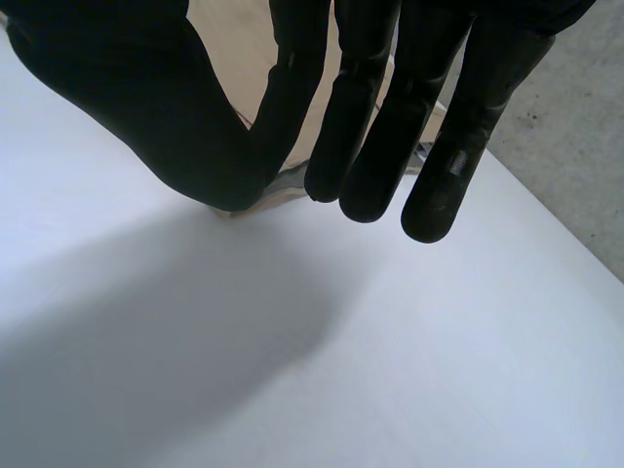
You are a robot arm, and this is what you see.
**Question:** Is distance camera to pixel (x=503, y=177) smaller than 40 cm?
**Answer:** Nope

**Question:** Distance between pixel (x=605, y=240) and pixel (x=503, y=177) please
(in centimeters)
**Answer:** 17.3 cm

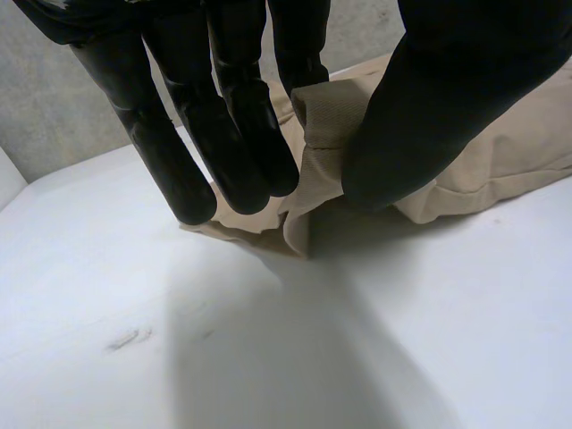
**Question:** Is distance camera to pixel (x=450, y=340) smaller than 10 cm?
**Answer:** Nope

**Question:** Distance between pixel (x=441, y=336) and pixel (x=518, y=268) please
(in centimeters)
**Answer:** 6.4 cm

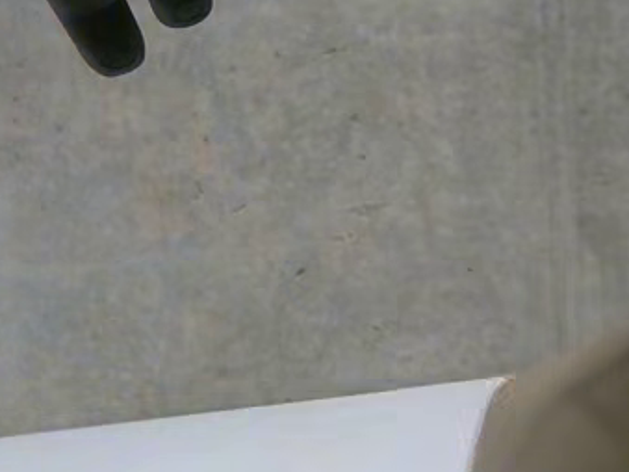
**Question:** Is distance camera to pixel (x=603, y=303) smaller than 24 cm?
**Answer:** Nope

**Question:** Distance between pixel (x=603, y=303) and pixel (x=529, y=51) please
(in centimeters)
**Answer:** 20.9 cm

